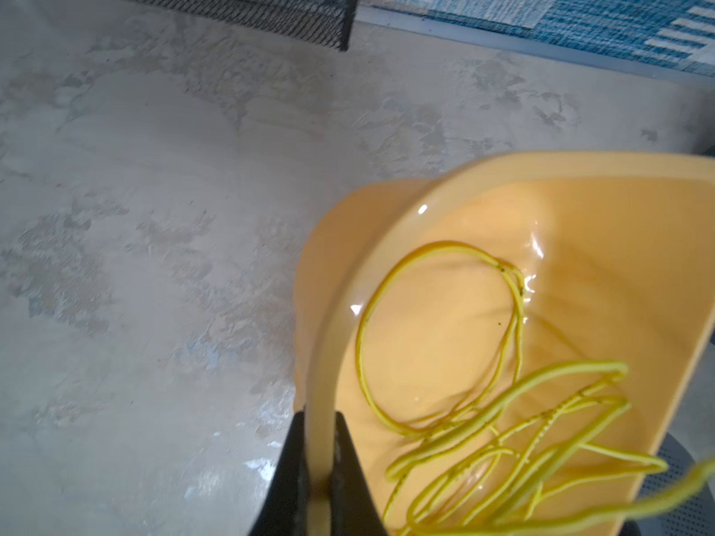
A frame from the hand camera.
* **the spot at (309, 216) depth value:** 30.7 cm
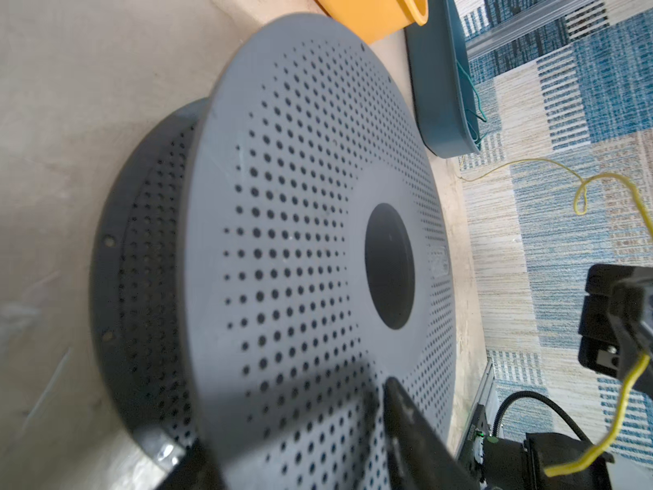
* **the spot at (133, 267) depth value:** 9.9 cm
